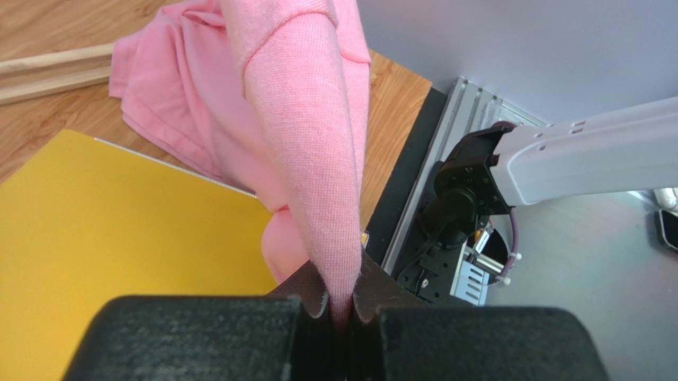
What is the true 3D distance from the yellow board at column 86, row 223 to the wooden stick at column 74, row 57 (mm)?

Measured in 3D, the distance from the yellow board at column 86, row 223 to the wooden stick at column 74, row 57 is 229 millimetres.

